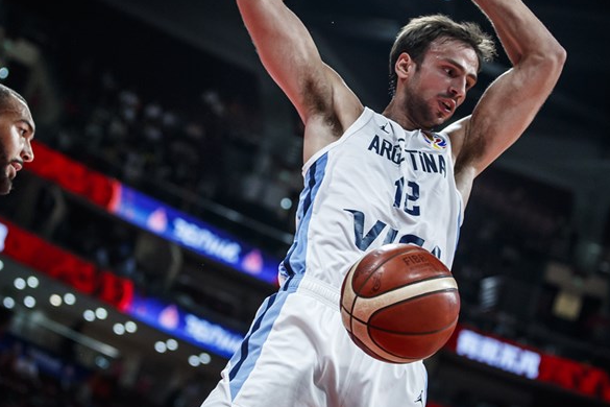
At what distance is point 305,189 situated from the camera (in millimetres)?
3492

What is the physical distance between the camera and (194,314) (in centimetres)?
1969

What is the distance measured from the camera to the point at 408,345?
2.87m

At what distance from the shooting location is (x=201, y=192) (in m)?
21.4

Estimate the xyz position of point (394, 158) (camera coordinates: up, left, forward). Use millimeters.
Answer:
(153, -303, 3385)

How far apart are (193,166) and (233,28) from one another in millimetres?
4446

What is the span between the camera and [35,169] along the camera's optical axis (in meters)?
18.5

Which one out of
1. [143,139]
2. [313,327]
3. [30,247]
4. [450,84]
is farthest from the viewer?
[143,139]

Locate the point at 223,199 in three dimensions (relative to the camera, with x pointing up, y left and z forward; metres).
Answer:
(0.08, 1.75, 21.50)

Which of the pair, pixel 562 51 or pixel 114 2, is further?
pixel 114 2

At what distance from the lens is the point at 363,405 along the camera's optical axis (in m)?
2.96

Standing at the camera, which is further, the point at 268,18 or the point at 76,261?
the point at 76,261

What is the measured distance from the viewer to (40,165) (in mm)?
18475

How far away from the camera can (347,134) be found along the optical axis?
338cm

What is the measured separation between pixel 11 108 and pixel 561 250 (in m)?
21.5

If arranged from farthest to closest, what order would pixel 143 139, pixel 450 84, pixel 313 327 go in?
pixel 143 139
pixel 450 84
pixel 313 327

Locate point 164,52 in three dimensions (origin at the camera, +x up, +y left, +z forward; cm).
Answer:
(367, 343, 2429)

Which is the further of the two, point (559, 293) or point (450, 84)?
point (559, 293)

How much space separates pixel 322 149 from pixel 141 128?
19.1 m

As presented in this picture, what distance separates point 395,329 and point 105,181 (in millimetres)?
16815

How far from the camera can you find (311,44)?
339cm

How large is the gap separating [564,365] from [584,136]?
300 inches

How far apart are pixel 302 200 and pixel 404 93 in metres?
0.61
